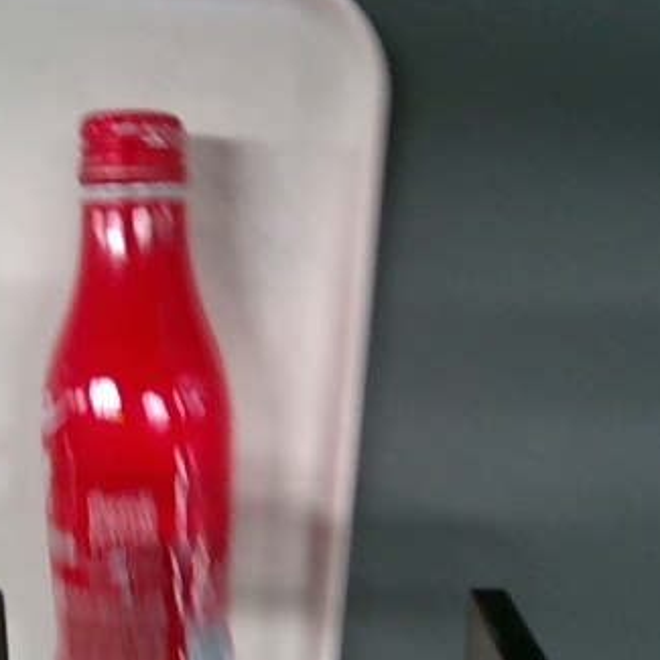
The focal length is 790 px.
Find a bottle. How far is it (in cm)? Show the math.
Location: (135, 476)
Endpoints: (49, 458), (232, 458)
Apparent size = 232 - 49 = 183 px
Physical size ≈ 4.7 cm
Depth = focal length · physical size / apparent size = 790 · 4.7 / 183 = 20.3 cm
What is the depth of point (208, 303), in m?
0.24
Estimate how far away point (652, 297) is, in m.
0.24
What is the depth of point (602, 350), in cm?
24.6
